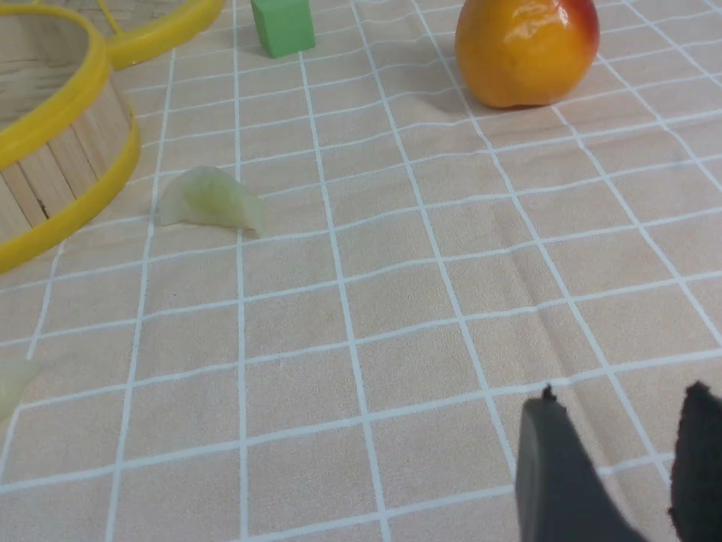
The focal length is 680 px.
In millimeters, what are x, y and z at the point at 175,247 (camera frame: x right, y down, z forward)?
(-99, -13, 362)

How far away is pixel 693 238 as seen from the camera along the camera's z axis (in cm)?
32.2

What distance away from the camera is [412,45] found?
1.650 feet

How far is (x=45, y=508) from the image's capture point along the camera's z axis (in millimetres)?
256

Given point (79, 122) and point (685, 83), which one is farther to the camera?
point (685, 83)

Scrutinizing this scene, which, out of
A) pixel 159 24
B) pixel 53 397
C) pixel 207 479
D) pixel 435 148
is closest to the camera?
pixel 207 479

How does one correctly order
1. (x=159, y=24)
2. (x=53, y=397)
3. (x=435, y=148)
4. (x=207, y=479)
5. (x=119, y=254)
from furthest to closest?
(x=159, y=24)
(x=435, y=148)
(x=119, y=254)
(x=53, y=397)
(x=207, y=479)

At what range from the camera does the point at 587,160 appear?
375 millimetres

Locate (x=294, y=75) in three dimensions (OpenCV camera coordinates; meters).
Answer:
(-0.048, -0.140, 0.492)

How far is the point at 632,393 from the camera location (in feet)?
0.863

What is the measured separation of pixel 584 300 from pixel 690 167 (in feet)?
0.383

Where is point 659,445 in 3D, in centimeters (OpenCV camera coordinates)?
(10.7, 6.2, 24.5)

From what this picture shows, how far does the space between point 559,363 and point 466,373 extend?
1.47 inches

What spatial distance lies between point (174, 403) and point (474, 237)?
0.162m

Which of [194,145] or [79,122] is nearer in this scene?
[79,122]

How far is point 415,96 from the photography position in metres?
0.448

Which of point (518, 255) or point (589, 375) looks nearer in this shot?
point (589, 375)

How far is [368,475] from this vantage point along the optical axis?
25.0 centimetres

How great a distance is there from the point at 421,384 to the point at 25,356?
184 millimetres

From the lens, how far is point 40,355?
1.033 ft

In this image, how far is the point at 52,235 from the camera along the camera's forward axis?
0.373m

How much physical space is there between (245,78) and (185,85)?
44 millimetres
